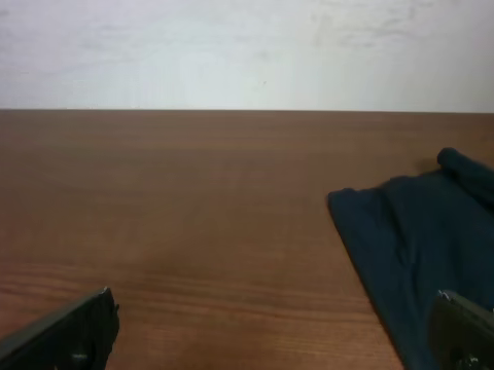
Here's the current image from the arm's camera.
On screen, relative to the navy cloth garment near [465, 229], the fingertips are lower.
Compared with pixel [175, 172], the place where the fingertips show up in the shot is lower.
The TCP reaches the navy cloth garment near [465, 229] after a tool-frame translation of 7.6 inches right, 4.3 inches down and 8.4 inches forward.
